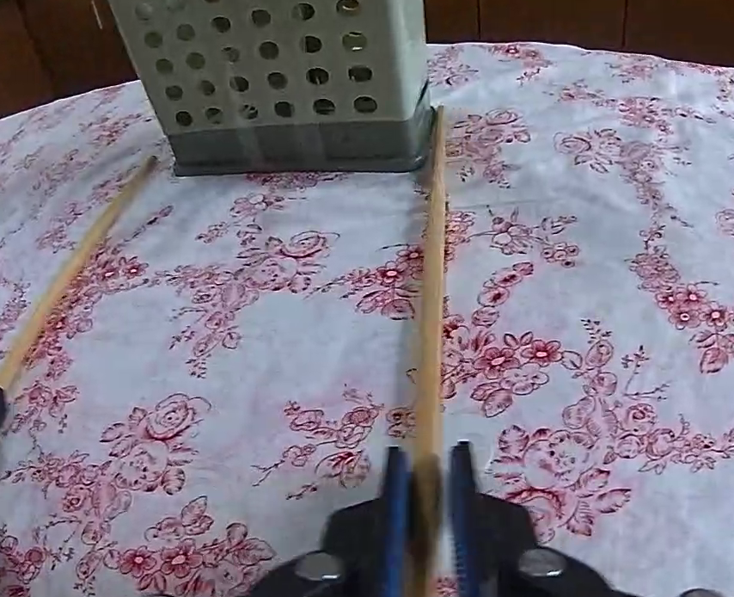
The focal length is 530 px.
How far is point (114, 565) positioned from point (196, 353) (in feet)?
0.238

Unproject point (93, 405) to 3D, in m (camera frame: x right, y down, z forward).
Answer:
(-0.093, 0.034, 0.158)

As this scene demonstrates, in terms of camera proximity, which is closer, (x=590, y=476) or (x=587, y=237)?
(x=590, y=476)

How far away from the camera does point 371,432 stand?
137 mm

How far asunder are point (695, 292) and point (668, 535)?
8.5cm

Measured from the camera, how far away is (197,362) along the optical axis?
0.163m

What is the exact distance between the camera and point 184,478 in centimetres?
13.6

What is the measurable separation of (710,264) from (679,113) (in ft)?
0.406

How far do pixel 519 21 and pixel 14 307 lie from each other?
1300 mm

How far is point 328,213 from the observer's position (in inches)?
8.09

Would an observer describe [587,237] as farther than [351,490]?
Yes

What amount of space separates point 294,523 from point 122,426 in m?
0.068

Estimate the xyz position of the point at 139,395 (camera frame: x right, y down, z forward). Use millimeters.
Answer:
(-74, 30, 158)

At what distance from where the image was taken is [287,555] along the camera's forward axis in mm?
117

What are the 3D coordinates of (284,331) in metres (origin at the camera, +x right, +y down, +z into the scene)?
(-0.026, 0.010, 0.166)

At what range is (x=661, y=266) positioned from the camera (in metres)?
0.161

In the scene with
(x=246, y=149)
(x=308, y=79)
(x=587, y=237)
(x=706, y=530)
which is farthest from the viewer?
(x=246, y=149)

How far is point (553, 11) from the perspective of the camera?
1120 millimetres

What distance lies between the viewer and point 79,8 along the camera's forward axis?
1.344 meters

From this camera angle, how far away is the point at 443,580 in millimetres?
106

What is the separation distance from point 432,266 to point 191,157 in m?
0.145

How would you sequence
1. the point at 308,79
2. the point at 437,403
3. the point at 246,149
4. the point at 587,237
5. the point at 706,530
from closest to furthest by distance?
the point at 706,530 → the point at 437,403 → the point at 587,237 → the point at 308,79 → the point at 246,149

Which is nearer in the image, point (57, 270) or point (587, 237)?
point (587, 237)
